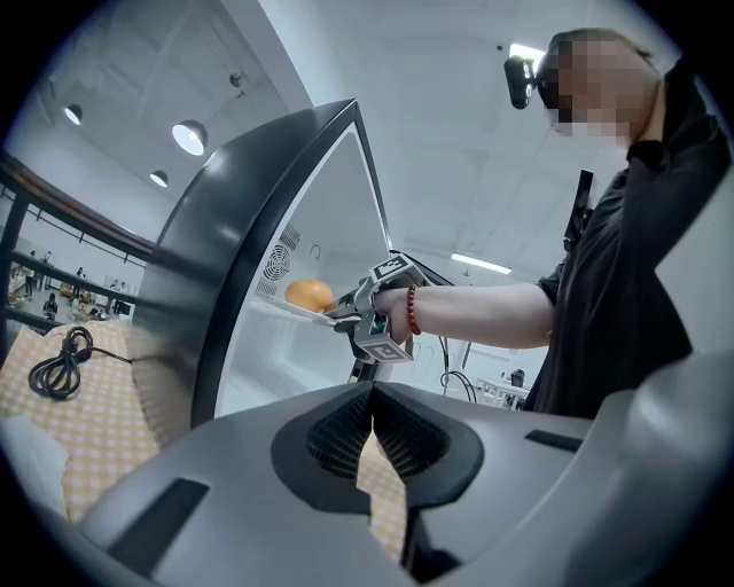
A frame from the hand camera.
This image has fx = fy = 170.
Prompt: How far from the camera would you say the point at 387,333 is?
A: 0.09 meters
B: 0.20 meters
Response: B

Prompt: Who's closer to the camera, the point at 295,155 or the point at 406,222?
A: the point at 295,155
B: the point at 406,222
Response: A

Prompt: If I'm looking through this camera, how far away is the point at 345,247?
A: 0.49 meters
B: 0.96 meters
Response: A

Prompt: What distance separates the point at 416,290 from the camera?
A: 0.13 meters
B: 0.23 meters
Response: B

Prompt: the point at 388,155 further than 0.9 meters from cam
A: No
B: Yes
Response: B

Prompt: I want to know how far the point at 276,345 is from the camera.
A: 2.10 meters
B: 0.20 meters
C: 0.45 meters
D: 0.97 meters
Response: C

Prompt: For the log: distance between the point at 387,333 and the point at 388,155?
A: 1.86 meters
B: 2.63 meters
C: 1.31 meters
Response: B

